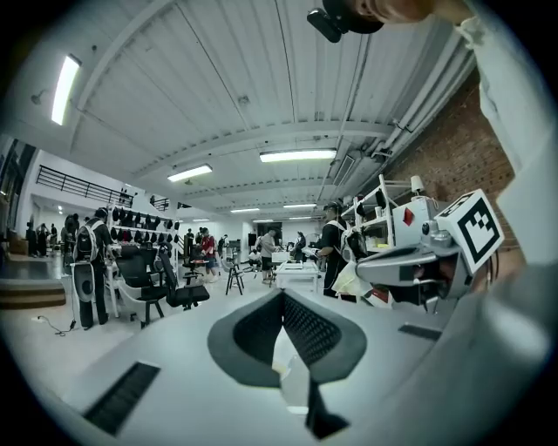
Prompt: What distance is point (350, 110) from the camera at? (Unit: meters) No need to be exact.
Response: ~1.34 meters

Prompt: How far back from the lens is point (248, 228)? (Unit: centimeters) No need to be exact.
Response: ~504 centimeters

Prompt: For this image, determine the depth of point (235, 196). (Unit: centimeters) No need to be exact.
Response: ~442 centimeters

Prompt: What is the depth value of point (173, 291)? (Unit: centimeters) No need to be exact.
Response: ~129 centimeters

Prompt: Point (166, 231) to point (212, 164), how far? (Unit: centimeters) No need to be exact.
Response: ~242 centimeters

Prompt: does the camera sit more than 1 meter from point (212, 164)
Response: Yes

